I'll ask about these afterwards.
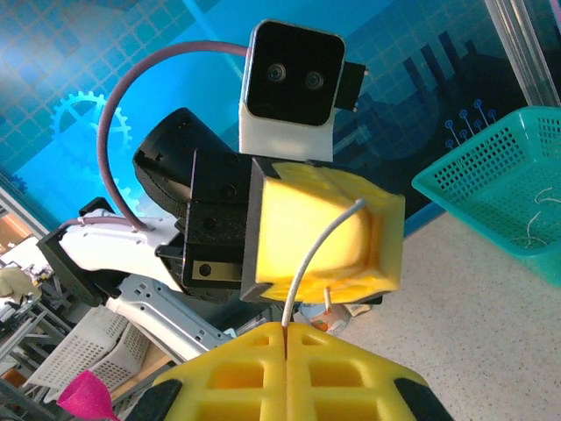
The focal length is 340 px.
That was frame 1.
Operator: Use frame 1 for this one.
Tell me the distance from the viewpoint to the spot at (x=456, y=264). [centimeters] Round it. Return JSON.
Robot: {"result_cm": 59}
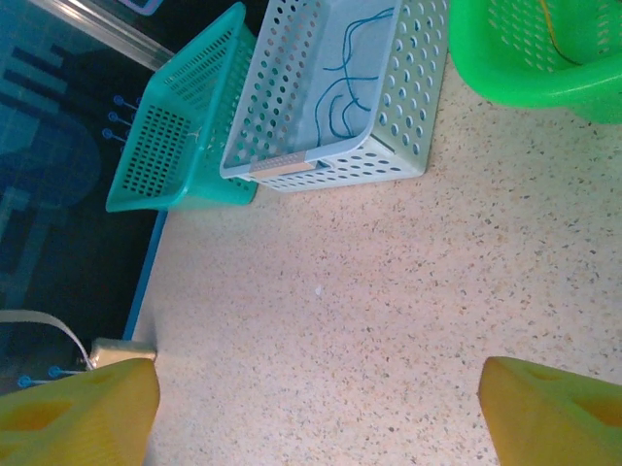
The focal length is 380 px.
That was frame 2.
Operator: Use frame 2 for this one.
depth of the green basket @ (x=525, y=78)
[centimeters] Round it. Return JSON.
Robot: {"result_cm": 17}
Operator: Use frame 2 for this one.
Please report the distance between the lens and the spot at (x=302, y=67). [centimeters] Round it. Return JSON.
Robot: {"result_cm": 47}
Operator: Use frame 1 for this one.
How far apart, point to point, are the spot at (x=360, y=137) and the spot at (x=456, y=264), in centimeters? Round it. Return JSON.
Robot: {"result_cm": 32}
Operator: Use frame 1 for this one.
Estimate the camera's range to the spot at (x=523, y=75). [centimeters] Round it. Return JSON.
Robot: {"result_cm": 72}
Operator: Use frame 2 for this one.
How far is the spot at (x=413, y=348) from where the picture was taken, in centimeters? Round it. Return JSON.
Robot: {"result_cm": 28}
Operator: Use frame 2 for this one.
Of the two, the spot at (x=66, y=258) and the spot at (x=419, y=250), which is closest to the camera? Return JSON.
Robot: {"result": "spot at (x=419, y=250)"}
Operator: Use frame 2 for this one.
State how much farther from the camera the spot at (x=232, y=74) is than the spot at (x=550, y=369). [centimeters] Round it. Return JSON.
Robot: {"result_cm": 35}
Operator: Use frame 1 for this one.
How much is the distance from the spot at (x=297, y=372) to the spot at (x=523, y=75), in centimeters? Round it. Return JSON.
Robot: {"result_cm": 89}
